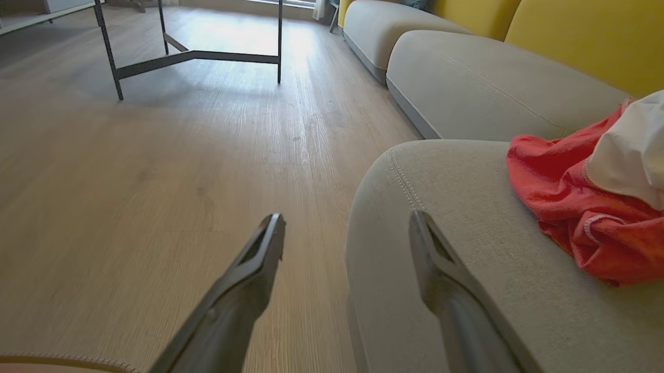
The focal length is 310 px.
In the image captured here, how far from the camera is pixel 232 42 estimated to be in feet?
6.791

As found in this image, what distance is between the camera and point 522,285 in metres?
0.254

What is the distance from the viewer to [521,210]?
1.039 ft

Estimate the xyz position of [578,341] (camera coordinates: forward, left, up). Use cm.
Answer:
(21.7, -17.4, -11.0)

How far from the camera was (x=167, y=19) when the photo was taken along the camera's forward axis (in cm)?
240.9

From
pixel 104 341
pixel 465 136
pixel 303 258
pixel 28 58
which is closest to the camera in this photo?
pixel 104 341

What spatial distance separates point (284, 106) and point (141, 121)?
531 millimetres

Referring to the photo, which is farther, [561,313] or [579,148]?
[579,148]

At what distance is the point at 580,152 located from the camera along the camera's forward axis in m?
0.296

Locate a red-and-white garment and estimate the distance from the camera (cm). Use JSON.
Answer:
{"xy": [623, 208], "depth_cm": 24.5}

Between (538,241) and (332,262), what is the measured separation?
0.466m

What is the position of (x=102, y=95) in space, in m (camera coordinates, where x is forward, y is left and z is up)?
(1.228, 0.901, 0.357)

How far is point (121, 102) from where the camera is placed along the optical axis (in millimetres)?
1192

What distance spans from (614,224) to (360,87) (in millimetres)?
1521

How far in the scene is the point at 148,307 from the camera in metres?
0.572

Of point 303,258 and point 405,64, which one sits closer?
point 303,258

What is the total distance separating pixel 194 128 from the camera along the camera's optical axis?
109.5cm

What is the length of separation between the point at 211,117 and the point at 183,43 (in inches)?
43.58
